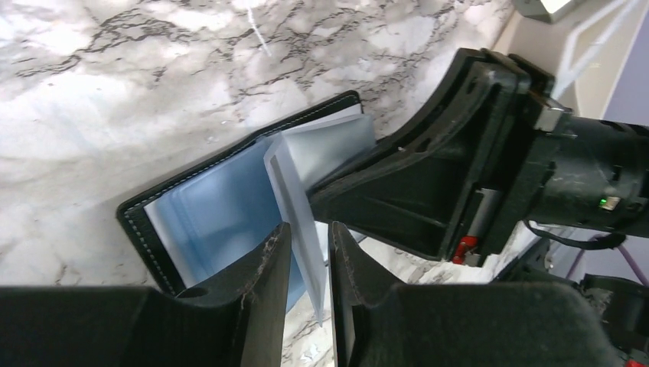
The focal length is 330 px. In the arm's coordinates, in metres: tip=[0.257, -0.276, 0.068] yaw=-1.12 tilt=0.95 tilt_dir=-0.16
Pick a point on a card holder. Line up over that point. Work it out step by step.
Card holder: pixel (199, 219)
Going straight down, the gripper lands at: (264, 212)
Error right in the picture ~ -0.036 m
Error up in the picture ~ 0.002 m
Picture right, in the arm's axes = (cos(yaw), sin(yaw)) = (cos(-1.12), sin(-1.12)) = (0.436, -0.900)
Picture up, in the arm's axes = (-sin(yaw), cos(yaw)) = (0.900, 0.436)
Move = error right * picture right + error up * picture up = -0.036 * (0.436, -0.900) + 0.002 * (0.900, 0.436) = (-0.014, 0.033) m
Target = tip + move = (0.257, -0.276) + (-0.014, 0.033) = (0.243, -0.243) m
Distance to move = sqrt((-0.014)**2 + 0.033**2) = 0.036 m
Lined up to begin with (within 0.02 m)? 0.036 >= 0.02, so no
